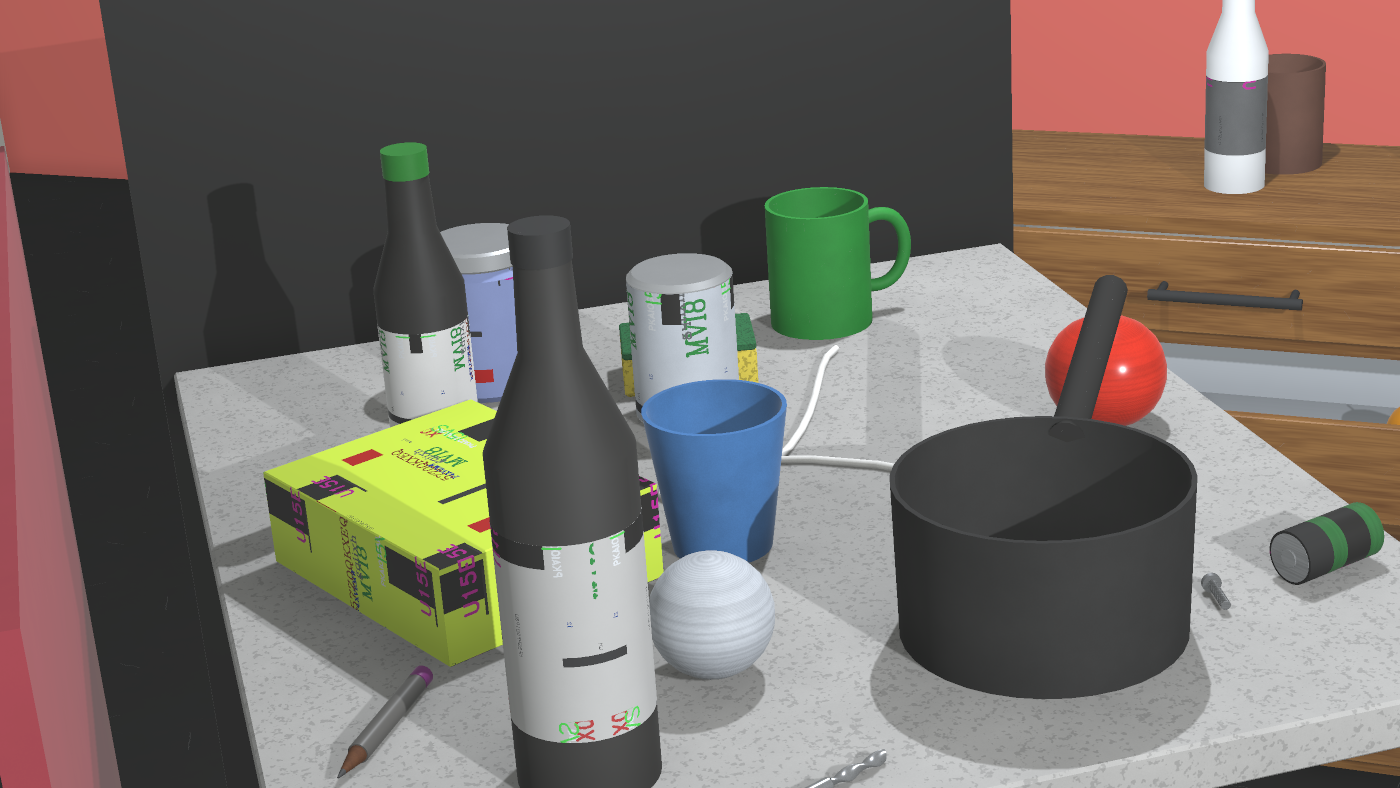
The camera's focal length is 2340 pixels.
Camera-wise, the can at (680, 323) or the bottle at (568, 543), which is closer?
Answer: bottle
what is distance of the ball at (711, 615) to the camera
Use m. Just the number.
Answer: 1.27
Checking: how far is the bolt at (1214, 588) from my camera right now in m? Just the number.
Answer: 1.35
